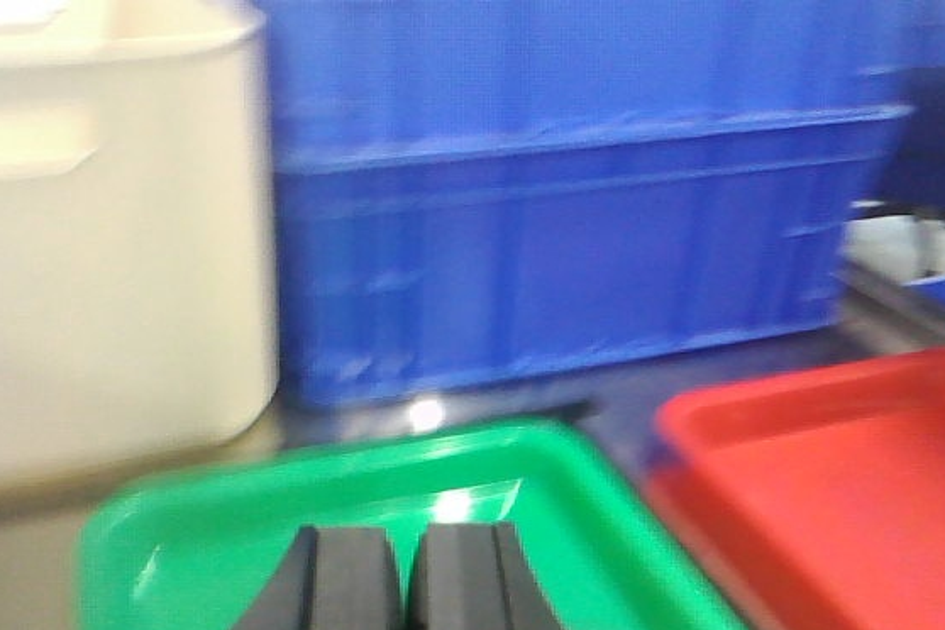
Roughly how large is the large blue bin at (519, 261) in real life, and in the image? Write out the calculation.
Real span ≈ 38.6 cm
Endpoints: (282, 284), (838, 231)
Span in the image = √((838 - 282)² + (284 - 231)²) = 559 px
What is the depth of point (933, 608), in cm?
39.9
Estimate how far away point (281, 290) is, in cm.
51.7
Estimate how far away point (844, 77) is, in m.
0.529
